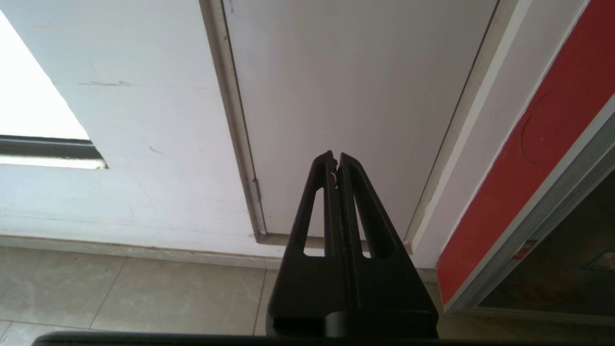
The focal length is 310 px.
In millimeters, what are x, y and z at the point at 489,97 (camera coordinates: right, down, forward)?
(373, -154, 638)

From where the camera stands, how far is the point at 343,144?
2.629 feet

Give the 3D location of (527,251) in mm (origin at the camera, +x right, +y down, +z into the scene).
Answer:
(498, 178, 700)

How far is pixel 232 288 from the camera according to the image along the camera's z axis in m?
1.195

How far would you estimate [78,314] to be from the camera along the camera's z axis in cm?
113.0

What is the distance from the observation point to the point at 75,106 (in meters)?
0.756

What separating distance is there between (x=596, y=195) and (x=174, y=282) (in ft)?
4.213

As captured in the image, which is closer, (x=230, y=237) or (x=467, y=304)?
(x=467, y=304)

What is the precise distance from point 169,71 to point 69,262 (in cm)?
108.7

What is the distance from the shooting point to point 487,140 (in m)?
0.711

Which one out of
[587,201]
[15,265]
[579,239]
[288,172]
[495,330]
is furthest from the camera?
[15,265]

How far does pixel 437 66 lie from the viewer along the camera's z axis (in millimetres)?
630

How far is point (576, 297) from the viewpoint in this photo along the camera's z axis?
844 millimetres

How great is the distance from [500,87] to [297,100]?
41.8 cm

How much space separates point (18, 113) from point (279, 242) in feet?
2.841

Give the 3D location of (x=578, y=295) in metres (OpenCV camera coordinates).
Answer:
(0.736, 0.335, 0.839)

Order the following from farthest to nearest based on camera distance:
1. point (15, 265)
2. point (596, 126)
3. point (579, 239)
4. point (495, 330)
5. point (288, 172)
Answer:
point (15, 265) → point (495, 330) → point (288, 172) → point (579, 239) → point (596, 126)

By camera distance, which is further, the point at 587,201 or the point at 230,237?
the point at 230,237

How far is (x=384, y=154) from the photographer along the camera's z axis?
815 millimetres

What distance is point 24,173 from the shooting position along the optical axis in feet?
3.201

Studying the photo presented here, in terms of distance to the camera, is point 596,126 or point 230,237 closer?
point 596,126

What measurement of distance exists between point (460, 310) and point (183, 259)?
3.328 ft

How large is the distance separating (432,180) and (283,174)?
0.419 meters
